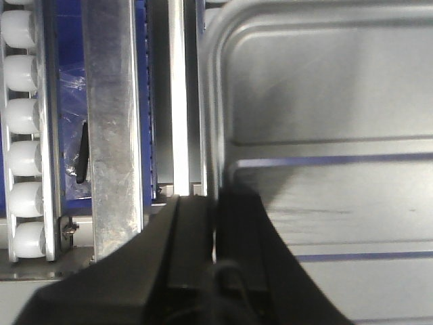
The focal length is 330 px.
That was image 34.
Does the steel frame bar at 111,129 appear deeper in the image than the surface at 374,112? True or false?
true

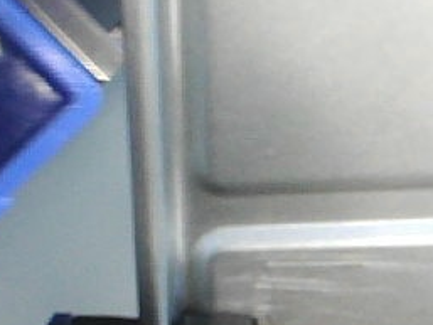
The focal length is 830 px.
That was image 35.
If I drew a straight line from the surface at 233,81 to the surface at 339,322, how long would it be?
~0.04 meters

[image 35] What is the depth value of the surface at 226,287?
~0.12 meters

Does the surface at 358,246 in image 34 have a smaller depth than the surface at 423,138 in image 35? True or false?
false

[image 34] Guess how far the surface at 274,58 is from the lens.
~0.12 meters

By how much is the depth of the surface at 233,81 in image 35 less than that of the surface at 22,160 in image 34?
0.17 meters

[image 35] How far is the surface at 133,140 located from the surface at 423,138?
~0.04 meters

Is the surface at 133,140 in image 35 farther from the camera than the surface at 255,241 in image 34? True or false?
true

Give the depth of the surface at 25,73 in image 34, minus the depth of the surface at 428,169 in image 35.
0.15 meters

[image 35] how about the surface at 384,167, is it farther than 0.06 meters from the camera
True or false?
true

